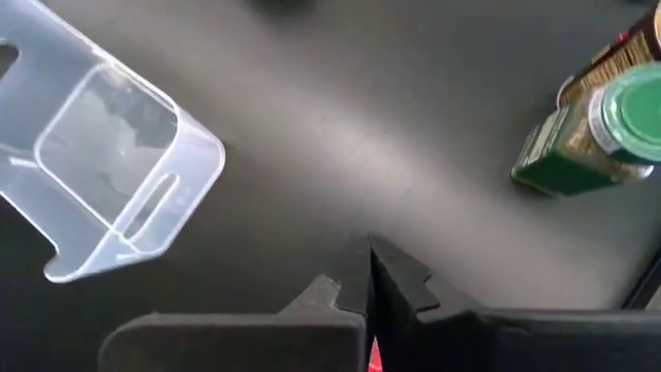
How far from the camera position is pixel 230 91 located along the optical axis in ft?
1.009

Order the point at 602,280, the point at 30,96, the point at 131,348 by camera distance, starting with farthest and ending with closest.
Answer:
the point at 30,96, the point at 602,280, the point at 131,348

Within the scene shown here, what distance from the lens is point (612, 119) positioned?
0.151 metres

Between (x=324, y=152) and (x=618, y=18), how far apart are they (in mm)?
256

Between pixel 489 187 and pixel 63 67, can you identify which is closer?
pixel 489 187

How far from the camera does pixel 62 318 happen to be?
299 millimetres

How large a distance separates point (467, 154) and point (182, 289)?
0.262 m

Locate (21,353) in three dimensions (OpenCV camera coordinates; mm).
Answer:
(-282, 149, 301)

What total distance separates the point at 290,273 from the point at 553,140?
0.206 metres

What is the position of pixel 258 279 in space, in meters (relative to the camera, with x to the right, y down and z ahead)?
(-0.062, 0.076, 0.277)

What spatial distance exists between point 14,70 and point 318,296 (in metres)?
0.361

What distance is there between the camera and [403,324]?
2.61 inches

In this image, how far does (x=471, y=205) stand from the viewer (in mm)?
260

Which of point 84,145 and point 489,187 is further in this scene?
point 84,145

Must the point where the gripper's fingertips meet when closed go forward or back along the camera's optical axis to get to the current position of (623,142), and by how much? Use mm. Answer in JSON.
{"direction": "forward", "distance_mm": 38}

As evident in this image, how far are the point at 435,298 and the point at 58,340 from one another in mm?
371

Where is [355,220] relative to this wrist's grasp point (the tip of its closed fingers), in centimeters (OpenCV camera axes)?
(0.7, 0.8, 16.3)

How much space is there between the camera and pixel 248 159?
295mm

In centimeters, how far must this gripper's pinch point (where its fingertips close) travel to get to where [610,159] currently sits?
13.9

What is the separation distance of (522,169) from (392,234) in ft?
0.340

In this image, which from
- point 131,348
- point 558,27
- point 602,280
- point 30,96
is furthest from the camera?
point 30,96

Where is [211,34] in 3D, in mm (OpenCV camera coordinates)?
(-118, -147, 320)

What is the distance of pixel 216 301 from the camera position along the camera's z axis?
28.0cm

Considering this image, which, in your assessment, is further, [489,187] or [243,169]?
[243,169]

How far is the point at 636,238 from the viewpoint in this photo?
0.778ft

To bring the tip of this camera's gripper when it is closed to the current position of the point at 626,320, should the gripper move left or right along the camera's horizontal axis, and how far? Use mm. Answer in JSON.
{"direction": "right", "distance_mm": 21}

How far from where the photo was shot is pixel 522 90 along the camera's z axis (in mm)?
267
